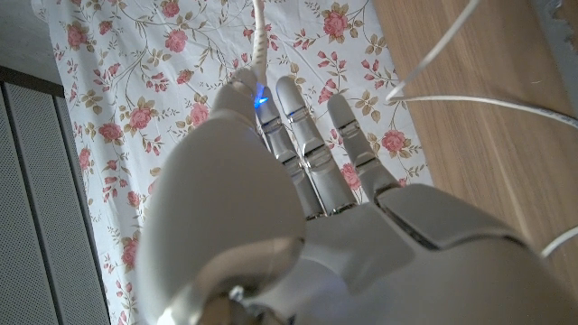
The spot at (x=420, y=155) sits 0.441 m from the camera.
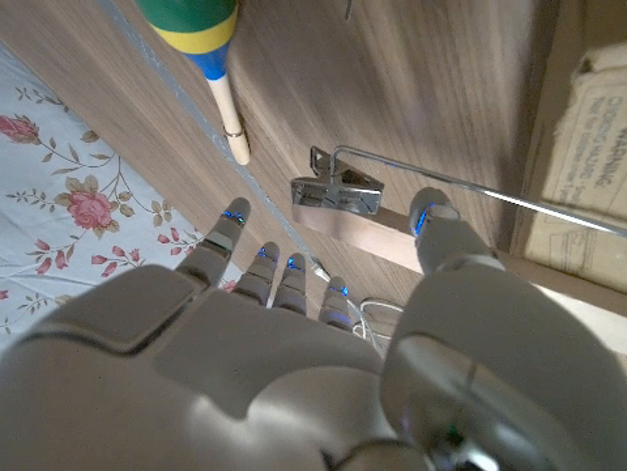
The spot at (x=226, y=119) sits 0.252 m from the camera.
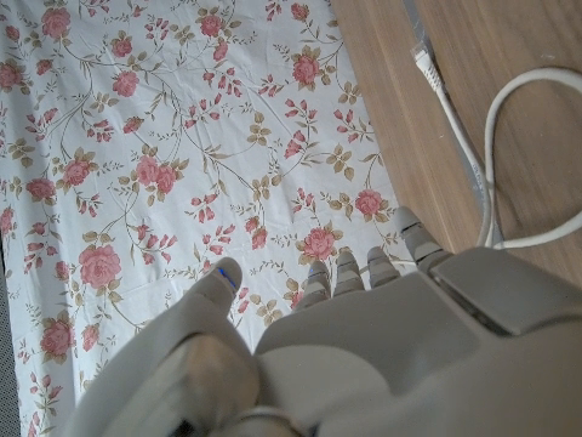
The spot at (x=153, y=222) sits 0.575 m from the camera.
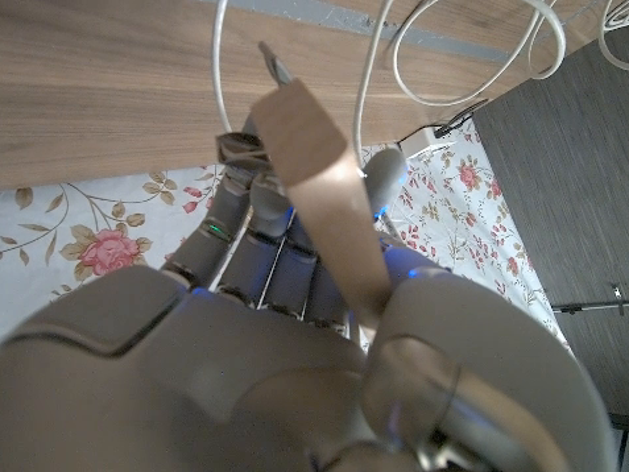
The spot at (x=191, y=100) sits 0.287 m from the camera.
